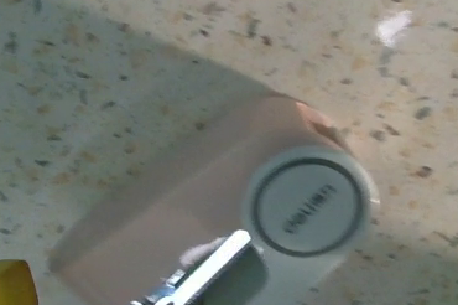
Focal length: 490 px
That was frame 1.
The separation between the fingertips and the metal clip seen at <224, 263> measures 10mm.
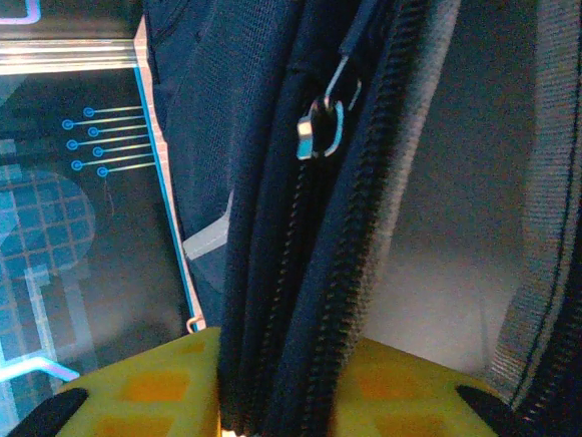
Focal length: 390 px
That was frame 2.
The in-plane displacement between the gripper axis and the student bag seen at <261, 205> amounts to 2mm left and 40mm up.
